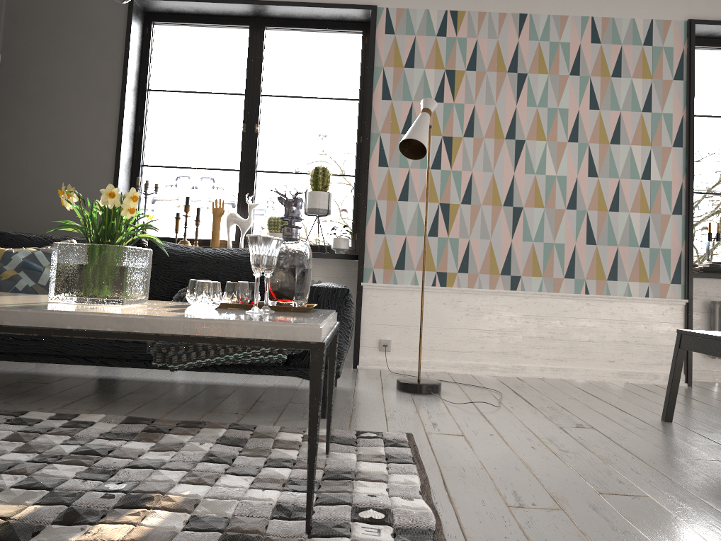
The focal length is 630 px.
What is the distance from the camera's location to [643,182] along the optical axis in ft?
14.6

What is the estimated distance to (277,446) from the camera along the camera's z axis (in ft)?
7.44

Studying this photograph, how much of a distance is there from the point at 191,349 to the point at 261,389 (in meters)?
0.82

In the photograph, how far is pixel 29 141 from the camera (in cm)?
452

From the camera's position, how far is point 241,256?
339cm

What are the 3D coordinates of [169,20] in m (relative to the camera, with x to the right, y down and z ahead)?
(-1.47, -1.93, 4.71)

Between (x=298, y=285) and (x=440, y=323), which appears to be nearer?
(x=298, y=285)

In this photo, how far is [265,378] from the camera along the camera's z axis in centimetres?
380

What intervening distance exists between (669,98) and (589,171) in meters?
0.80

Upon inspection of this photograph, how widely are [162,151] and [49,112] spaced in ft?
108

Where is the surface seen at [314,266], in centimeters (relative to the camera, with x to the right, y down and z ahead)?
(-35, -3, 476)

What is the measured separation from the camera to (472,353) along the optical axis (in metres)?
4.45

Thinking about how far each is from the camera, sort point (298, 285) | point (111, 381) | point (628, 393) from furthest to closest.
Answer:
point (628, 393), point (111, 381), point (298, 285)

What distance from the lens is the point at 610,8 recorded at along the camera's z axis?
4.47 m

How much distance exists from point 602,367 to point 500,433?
2.03 meters

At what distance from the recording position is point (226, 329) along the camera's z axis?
1522 millimetres

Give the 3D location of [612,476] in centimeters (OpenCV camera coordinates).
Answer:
(85, 70, 217)

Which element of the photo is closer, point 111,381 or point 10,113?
point 111,381

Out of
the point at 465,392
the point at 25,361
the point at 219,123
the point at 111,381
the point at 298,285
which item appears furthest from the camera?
the point at 219,123

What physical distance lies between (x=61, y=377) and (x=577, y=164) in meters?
3.61

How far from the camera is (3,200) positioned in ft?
14.8

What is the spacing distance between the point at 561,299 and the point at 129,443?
3.17 metres

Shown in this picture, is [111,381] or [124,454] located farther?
[111,381]
